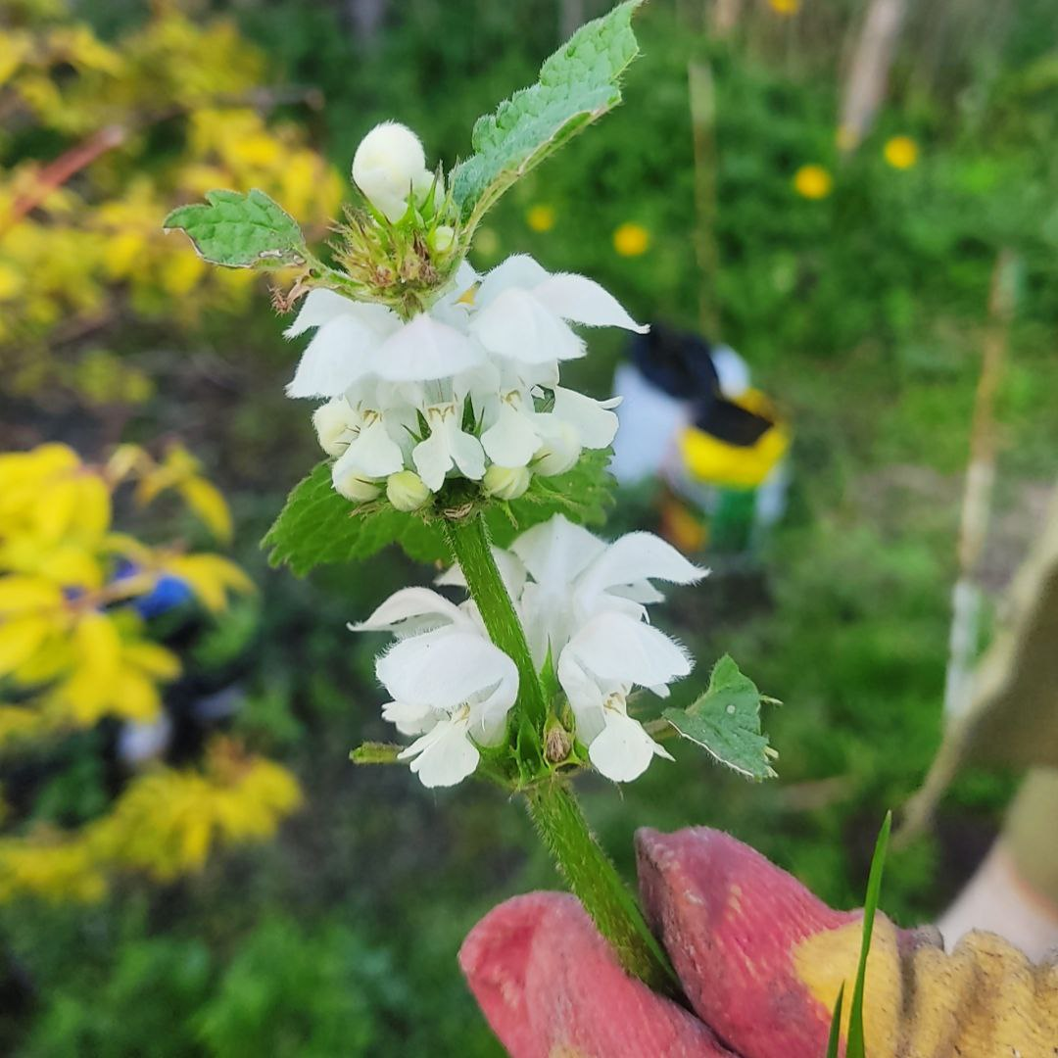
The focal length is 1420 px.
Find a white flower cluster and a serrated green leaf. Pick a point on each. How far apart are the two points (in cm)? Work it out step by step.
White flower cluster: pixel (451, 367), depth: about 16.1 cm
Serrated green leaf: pixel (420, 540), depth: about 20.0 cm
Offset across the image: about 2.1 cm
Depth offset = 20.0 - 16.1 = 3.9 cm
Straight-line distance = sqrt(offset across the image^2 + depth offset^2) = sqrt(2.1^2 + 3.9^2) = 4.4 cm
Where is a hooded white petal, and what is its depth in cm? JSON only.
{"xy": [448, 670], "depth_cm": 17.8}
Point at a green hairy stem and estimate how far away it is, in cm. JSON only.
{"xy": [555, 791], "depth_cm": 18.9}
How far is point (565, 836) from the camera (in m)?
0.193
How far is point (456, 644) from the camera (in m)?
0.180
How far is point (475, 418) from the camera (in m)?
0.178
